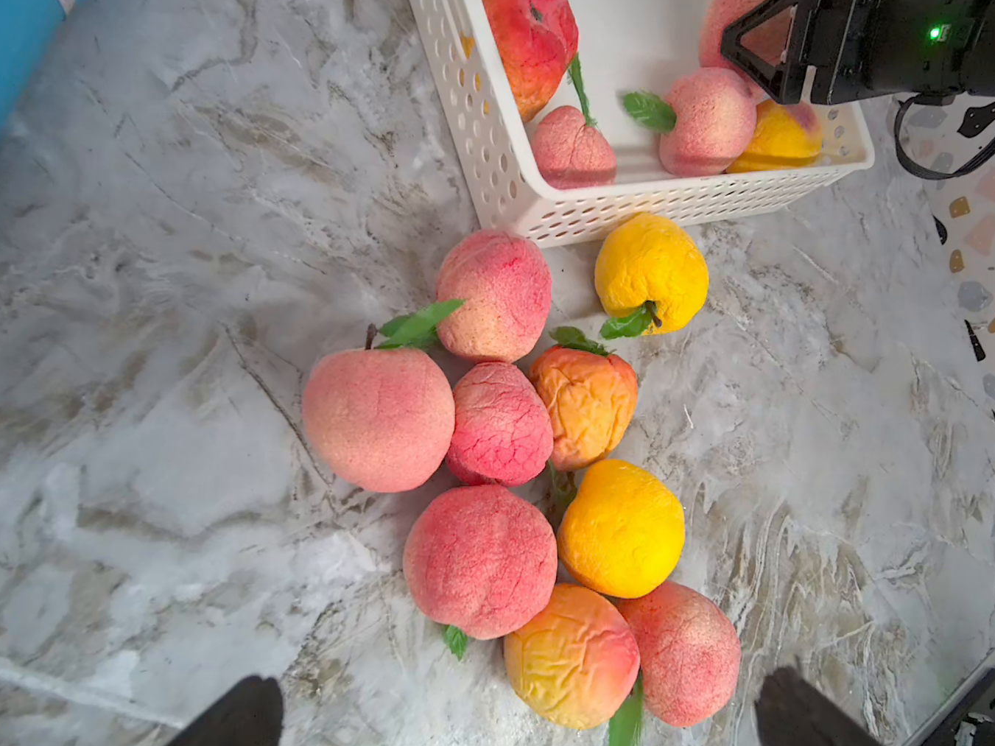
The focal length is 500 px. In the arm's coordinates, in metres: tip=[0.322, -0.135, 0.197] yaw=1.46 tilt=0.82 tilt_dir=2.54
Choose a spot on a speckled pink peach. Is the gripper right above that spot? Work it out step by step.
Speckled pink peach: pixel (480, 548)
Going straight down, the gripper lands at: (359, 602)
Gap right in the image ≈ 0.039 m
Gap up in the image ≈ 0.026 m
Image right, in the arm's axes = (cos(yaw), sin(yaw)) = (cos(1.46), sin(1.46)) = (0.111, 0.994)
Image up, in the arm's axes = (-sin(yaw), cos(yaw)) = (-0.994, 0.111)
Move = gap right × image right + gap up × image up = 0.039 × (0.111, 0.994) + 0.026 × (-0.994, 0.111) = (-0.022, 0.042) m
Goal = tip + move = (0.322, -0.135) + (-0.022, 0.042) = (0.300, -0.093) m
Length of the move = √((-0.022)² + 0.042²) = 0.047 m
Lined up (within 0.02 m)? 0.047 ≥ 0.02, so no
